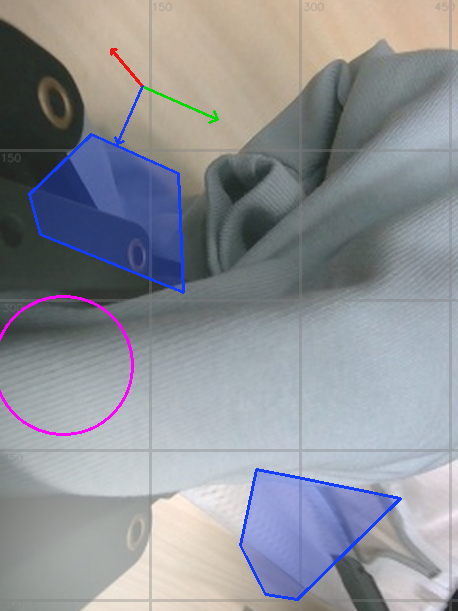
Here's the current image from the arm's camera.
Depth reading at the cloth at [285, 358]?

Approximately 0.067 m

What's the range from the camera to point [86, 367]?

Approximately 0.061 m

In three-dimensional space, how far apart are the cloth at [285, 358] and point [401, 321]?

Approximately 0.022 m

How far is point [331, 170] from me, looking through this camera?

Approximately 0.101 m

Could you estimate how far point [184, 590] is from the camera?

Approximately 0.255 m

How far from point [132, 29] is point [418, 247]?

Approximately 0.182 m

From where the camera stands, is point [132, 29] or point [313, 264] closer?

Point [313, 264]

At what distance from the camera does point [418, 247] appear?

Approximately 0.078 m

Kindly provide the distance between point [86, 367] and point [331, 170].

Approximately 0.073 m

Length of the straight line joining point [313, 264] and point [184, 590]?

Approximately 0.261 m

